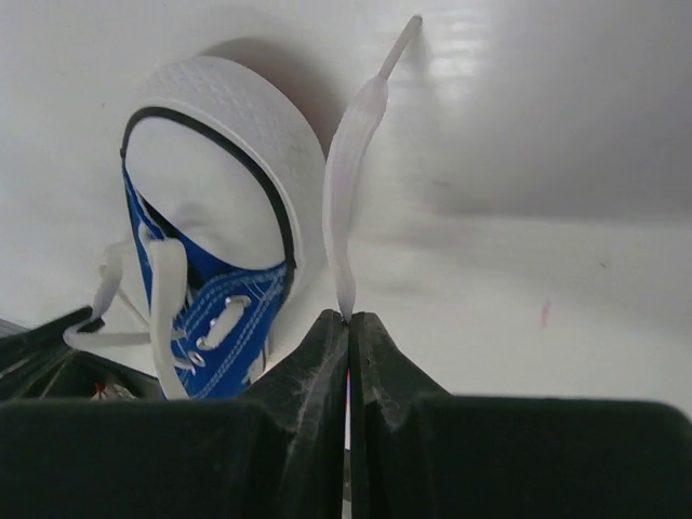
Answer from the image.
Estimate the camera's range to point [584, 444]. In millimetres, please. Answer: 31 millimetres.
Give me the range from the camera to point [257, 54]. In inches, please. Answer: 6.1 inches.
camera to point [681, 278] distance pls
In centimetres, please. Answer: 14.0 centimetres.
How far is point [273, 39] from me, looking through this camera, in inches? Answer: 5.8 inches.
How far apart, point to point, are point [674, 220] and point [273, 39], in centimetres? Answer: 13.1 centimetres.
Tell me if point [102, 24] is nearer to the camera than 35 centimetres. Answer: Yes.
